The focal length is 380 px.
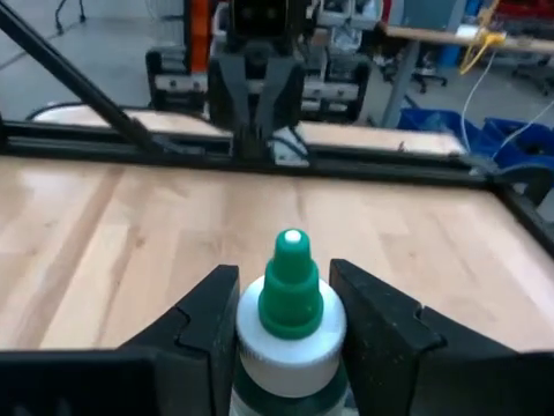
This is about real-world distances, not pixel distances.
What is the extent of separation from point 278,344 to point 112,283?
0.311m

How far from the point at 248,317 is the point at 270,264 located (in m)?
0.016

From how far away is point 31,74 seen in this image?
106.97 inches

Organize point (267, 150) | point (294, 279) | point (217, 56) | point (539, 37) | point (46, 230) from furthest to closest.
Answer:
point (539, 37), point (267, 150), point (46, 230), point (217, 56), point (294, 279)

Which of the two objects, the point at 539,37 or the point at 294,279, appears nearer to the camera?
the point at 294,279

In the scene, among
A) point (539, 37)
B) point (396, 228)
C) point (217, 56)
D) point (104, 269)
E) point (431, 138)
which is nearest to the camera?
point (217, 56)

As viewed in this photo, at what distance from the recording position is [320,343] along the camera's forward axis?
3.25 inches

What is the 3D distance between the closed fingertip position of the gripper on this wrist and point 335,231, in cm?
35.1

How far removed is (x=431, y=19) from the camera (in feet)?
5.973

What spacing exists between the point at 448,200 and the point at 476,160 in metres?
0.114

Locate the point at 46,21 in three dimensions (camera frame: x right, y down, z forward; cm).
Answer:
(-215.6, -174.8, 334.5)

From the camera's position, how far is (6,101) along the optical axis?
2335 mm

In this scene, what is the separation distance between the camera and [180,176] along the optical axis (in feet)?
1.641

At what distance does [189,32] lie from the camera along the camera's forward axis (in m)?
2.110

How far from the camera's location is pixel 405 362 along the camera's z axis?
63mm

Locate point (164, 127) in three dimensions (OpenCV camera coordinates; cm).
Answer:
(-18.3, -13.0, 59.7)

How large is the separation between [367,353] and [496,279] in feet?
1.369

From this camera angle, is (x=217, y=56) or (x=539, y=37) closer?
(x=217, y=56)

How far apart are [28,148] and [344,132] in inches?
19.10

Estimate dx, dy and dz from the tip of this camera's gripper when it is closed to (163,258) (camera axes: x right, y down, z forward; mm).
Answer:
(-121, 33, 272)

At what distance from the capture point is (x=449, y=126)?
8.284 ft

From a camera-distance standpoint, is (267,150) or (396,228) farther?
(267,150)

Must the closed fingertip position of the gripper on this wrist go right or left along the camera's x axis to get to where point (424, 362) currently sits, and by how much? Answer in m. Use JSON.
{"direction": "right", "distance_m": 0.020}

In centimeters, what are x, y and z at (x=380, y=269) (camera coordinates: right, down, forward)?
(11.1, 6.7, 41.3)

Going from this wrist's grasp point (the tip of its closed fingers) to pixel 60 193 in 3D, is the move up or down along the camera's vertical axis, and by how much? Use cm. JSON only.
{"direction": "up", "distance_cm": 3.7}

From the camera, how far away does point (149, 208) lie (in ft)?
1.442

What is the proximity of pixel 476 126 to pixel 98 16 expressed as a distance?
3.827 m
